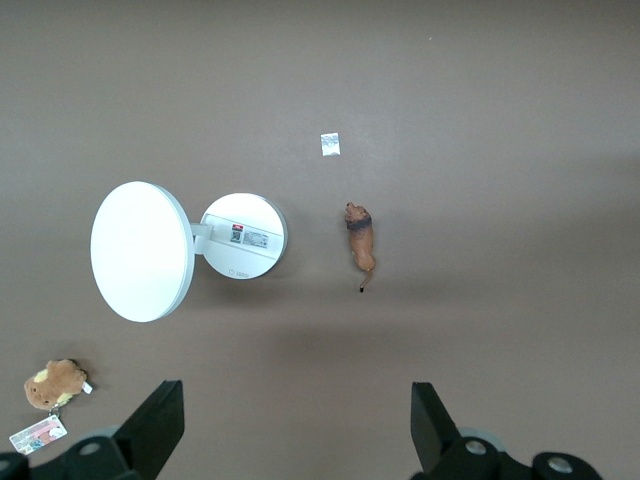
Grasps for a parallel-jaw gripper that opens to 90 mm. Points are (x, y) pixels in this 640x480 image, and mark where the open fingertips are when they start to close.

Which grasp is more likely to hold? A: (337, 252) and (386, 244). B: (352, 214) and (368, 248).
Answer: A

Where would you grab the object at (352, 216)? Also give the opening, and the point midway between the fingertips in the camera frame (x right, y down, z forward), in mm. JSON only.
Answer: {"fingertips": [[343, 235], [377, 229]], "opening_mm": 45, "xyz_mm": [50, -16, 512]}

